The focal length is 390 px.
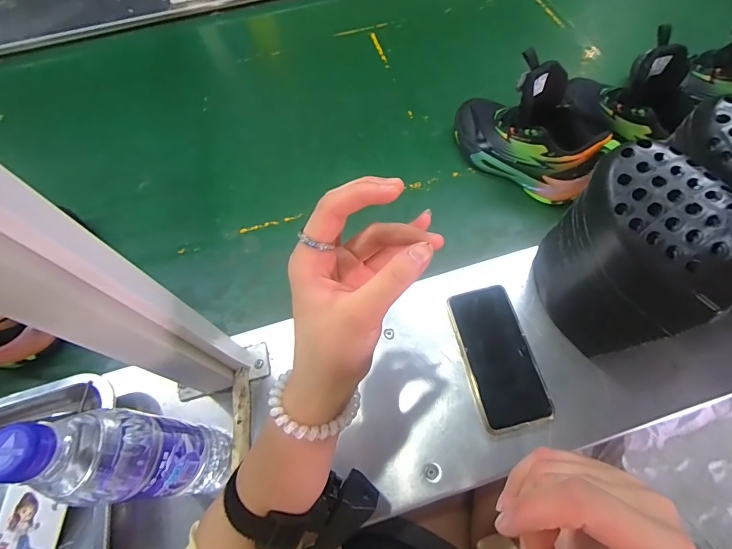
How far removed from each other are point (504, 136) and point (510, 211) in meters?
0.111

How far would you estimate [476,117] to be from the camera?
1.942 feet

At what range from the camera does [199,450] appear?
14.56 inches

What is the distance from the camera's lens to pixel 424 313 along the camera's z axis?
48.3cm

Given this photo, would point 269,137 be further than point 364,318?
Yes

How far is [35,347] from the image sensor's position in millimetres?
514

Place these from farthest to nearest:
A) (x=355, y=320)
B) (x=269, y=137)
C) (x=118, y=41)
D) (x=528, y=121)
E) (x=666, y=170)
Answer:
(x=118, y=41)
(x=269, y=137)
(x=528, y=121)
(x=666, y=170)
(x=355, y=320)

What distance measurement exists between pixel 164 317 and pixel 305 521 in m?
0.190

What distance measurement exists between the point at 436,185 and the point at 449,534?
1.553 ft

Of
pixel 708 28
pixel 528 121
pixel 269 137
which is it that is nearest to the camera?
pixel 528 121

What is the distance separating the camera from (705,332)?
0.427 metres

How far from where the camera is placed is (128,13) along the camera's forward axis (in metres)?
0.896

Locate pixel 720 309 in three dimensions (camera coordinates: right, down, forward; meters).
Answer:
(0.251, 0.025, 0.257)

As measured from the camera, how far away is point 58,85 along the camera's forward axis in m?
0.908

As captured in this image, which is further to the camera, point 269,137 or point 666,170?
point 269,137

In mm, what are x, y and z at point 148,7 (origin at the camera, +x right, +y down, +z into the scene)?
(-498, -617, 910)

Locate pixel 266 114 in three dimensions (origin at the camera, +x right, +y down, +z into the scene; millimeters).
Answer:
(-173, -284, 690)

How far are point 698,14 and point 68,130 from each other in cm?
143.7

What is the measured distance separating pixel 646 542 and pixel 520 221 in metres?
0.467

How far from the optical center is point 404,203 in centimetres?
58.2

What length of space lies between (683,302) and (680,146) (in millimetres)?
155

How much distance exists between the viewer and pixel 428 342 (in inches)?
18.20

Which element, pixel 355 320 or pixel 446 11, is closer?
pixel 355 320
